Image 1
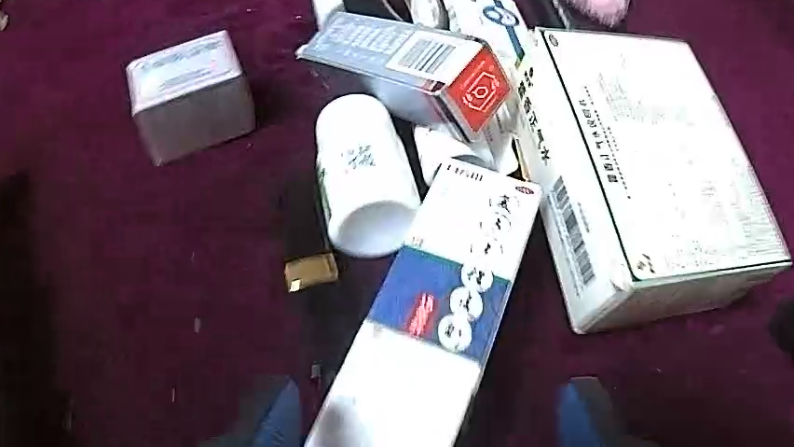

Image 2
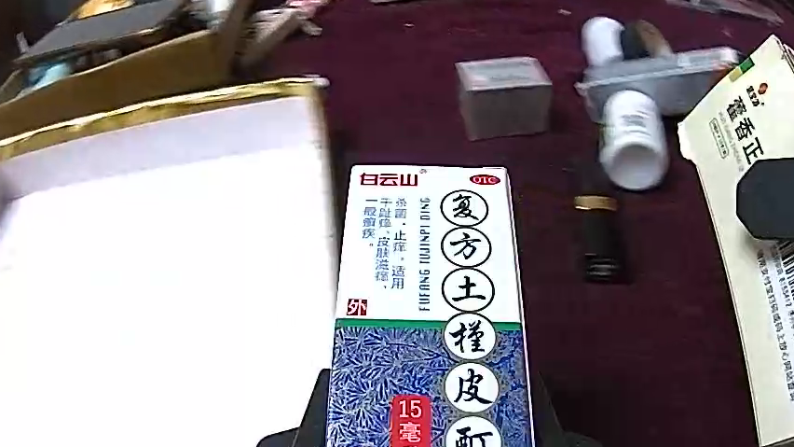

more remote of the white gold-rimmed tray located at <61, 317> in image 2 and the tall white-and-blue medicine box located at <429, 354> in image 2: The white gold-rimmed tray.
